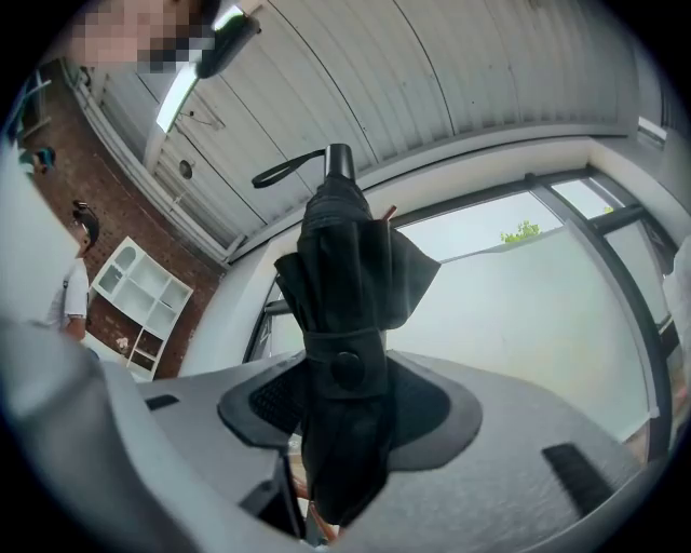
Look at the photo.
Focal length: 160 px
Question: closest to cam between the surface at (261, 169) and the surface at (287, 134)?
A. the surface at (287, 134) B. the surface at (261, 169)
Answer: A

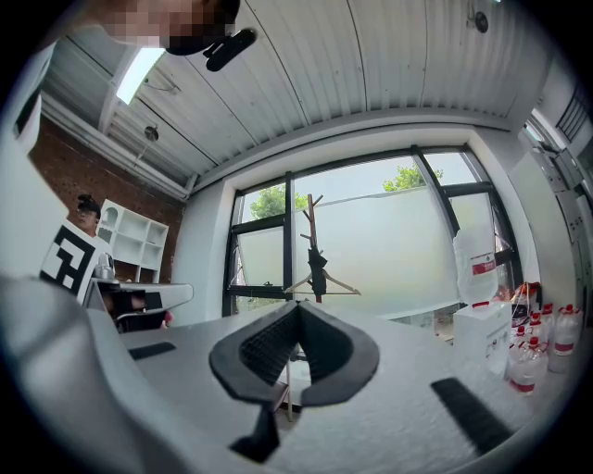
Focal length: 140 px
Question: closest to cam between the surface at (240, 310) and the surface at (327, 238)?
A. the surface at (240, 310) B. the surface at (327, 238)
Answer: B

